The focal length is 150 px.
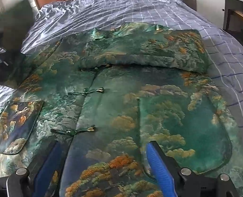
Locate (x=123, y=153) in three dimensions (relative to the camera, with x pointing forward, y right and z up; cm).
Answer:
(17.8, 0.4, -7.1)

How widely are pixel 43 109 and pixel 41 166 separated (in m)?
0.22

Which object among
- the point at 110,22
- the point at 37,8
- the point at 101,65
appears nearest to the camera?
the point at 101,65

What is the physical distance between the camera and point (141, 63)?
31.5cm

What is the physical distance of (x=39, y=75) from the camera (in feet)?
1.19

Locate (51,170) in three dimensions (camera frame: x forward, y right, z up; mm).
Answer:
(83, -47, -50)

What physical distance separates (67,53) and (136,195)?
17.30 inches

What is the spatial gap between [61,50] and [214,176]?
1.715 feet

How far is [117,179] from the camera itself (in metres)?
0.16

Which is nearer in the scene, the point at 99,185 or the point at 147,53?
the point at 99,185

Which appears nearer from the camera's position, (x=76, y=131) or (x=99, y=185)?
(x=99, y=185)

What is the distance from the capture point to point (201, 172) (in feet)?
0.48

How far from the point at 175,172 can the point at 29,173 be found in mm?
88

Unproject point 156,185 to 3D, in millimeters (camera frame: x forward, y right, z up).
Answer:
(147, 45, -103)

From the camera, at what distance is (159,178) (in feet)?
0.28

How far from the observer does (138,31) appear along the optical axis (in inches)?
17.69

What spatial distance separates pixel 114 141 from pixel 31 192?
142 mm

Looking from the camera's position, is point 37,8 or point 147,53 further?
point 37,8

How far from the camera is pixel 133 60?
0.32m

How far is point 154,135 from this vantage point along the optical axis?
0.19 meters

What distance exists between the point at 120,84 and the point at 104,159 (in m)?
0.14

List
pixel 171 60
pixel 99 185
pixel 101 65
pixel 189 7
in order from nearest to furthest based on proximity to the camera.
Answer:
1. pixel 99 185
2. pixel 171 60
3. pixel 101 65
4. pixel 189 7

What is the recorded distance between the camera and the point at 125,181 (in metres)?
0.15
